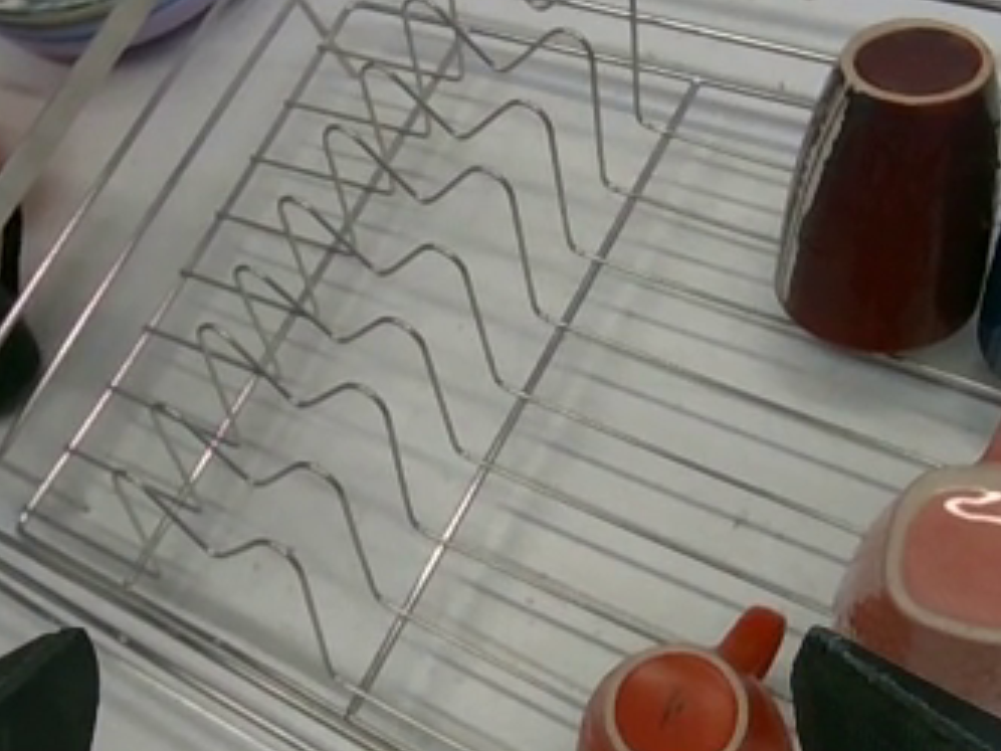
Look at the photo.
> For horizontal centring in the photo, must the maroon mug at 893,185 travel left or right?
left
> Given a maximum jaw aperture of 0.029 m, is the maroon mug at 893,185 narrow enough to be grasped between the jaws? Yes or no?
no
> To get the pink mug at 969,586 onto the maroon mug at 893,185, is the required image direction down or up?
up
